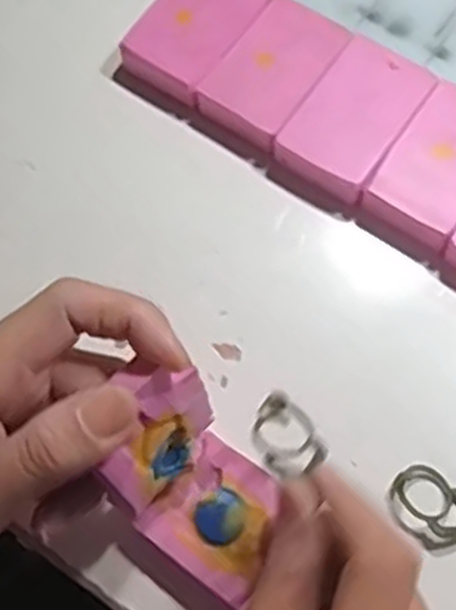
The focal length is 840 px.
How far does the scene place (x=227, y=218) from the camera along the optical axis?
1.234 ft

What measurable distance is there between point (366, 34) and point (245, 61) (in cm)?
6.1

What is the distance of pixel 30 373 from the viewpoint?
10.23 inches

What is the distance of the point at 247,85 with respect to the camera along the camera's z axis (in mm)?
377

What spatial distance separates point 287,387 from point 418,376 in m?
0.055

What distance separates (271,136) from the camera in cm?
37.1

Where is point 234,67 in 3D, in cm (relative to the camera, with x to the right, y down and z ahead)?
(0.3, -10.7, 38.1)

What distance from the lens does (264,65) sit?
37.9cm

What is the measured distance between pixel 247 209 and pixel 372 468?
0.417 ft

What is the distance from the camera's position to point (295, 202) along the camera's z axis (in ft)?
1.238

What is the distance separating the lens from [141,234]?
37.6cm

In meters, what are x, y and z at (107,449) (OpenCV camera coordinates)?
(-0.036, 0.044, 0.254)

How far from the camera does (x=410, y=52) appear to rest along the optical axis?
39.2 centimetres

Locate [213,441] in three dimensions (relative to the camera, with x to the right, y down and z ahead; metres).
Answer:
(-0.005, 0.053, 0.325)

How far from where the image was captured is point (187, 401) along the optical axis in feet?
0.936

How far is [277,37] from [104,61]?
85 mm

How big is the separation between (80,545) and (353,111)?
21.5cm
